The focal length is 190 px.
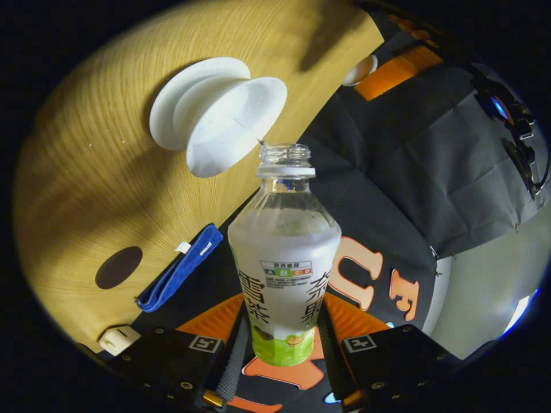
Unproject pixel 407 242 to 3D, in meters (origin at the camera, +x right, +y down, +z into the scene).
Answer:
(0.705, 0.214, 0.791)

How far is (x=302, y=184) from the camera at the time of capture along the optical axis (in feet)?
0.26

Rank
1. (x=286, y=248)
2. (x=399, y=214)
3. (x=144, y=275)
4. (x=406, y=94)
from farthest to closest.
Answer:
(x=399, y=214) → (x=406, y=94) → (x=144, y=275) → (x=286, y=248)

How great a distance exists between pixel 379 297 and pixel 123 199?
841 mm

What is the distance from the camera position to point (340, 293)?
537 mm

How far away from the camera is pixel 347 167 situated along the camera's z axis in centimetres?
82.9

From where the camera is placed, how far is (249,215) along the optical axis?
7.8 cm

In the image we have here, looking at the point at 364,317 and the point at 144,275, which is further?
the point at 144,275

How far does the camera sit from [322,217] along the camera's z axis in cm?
7.7

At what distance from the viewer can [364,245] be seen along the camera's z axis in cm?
67.0

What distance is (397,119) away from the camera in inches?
25.25

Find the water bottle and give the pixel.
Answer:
(284, 258)

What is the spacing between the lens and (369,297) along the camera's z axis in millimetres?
563

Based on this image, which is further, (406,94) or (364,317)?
(406,94)

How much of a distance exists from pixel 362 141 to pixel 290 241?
0.88 m

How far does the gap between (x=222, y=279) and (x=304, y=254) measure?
1.621 ft

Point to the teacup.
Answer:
(234,129)

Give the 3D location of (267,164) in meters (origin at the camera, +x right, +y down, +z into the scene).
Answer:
(-0.004, -0.021, 0.078)

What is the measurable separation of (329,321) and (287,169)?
92 mm
